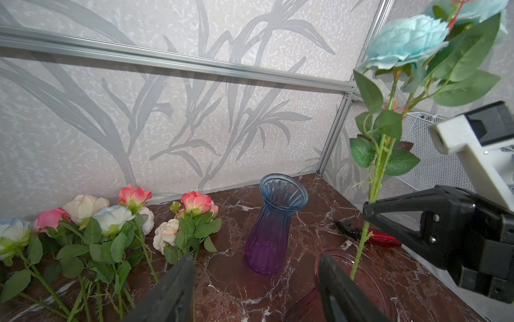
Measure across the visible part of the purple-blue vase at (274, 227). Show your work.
Physical span ≈ 22.5 cm
Edge pixels: (264, 274), (287, 175)
Span in the image = √((287 − 264)² + (274 − 175)²) = 102 px
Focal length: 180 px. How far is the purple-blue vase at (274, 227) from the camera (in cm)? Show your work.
Depth = focal length × physical span ÷ span in the image = 180 × 22.5 ÷ 102 = 39.7 cm
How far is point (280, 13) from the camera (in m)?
0.50
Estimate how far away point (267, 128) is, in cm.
68.0
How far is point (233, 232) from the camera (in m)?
0.53
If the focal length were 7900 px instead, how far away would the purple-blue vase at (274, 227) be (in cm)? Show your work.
Depth = focal length × physical span ÷ span in the image = 7900 × 22.5 ÷ 102 = 1742.6 cm
